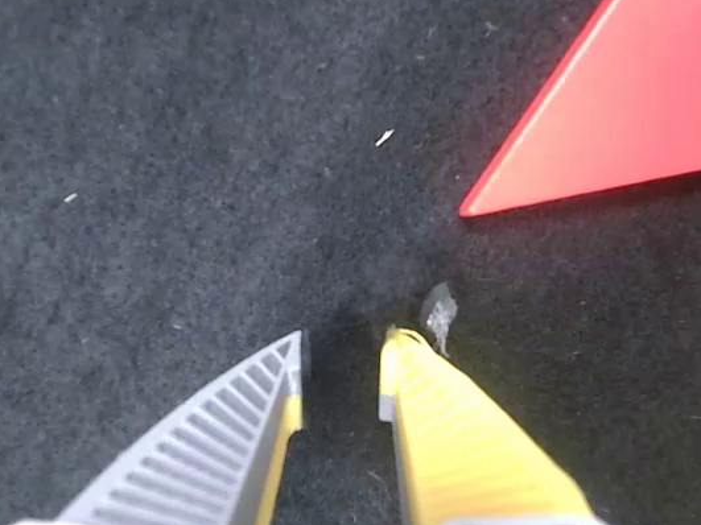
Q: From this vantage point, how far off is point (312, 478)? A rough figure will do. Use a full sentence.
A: The z-distance from the camera to point (312, 478) is 0.14 m.
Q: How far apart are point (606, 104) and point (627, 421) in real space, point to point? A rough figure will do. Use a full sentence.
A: The Euclidean distance from point (606, 104) to point (627, 421) measures 0.07 m.
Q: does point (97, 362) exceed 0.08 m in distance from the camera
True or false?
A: true
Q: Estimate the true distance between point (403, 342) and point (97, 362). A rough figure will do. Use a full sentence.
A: Between point (403, 342) and point (97, 362), the distance is 0.07 m.
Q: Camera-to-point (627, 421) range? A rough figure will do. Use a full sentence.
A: Point (627, 421) is at a depth of 0.14 m.
